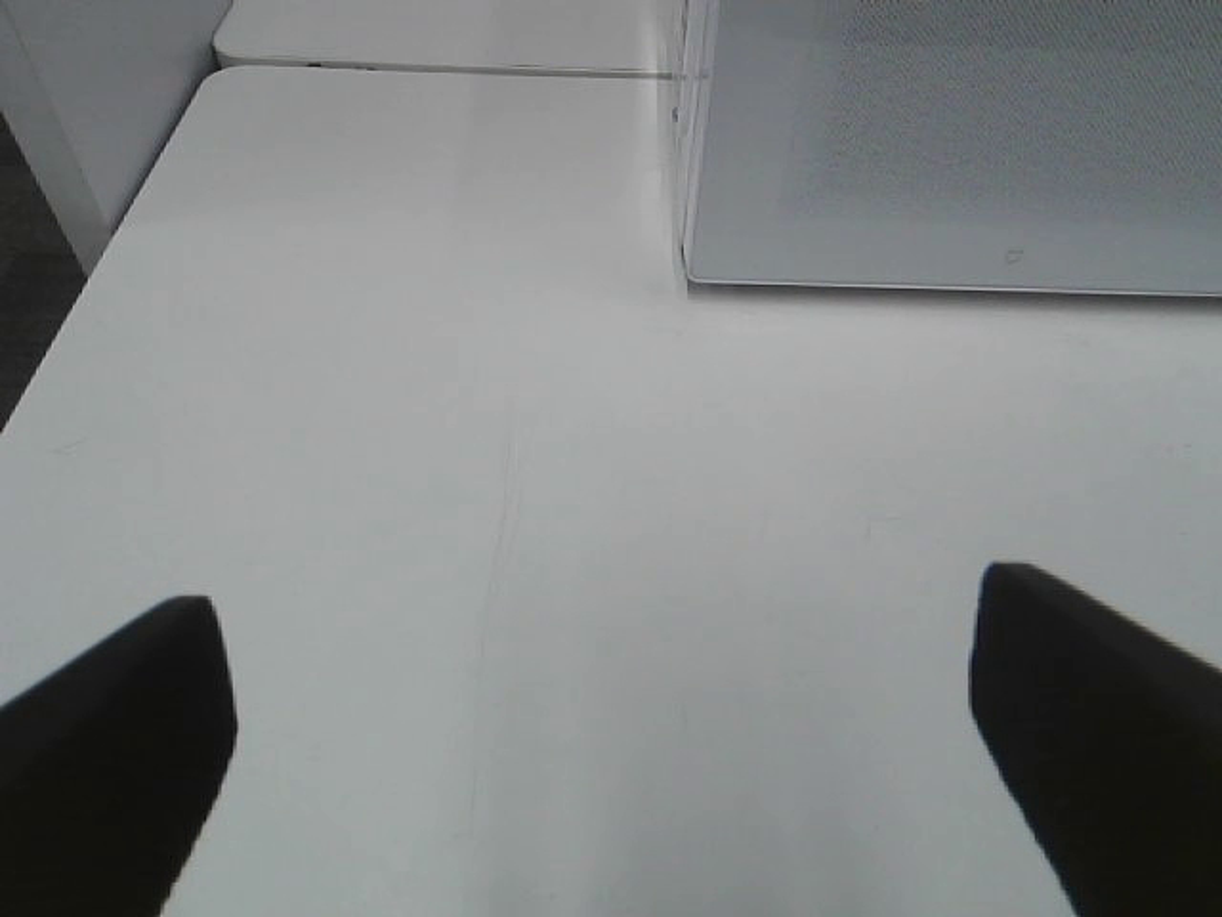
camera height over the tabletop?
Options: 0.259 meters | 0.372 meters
0.372 meters
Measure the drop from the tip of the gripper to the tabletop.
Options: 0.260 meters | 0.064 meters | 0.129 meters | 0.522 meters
0.260 meters
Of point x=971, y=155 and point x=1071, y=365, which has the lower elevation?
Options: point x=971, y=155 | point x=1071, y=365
point x=1071, y=365
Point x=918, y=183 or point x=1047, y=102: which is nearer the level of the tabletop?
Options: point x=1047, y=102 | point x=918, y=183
point x=918, y=183
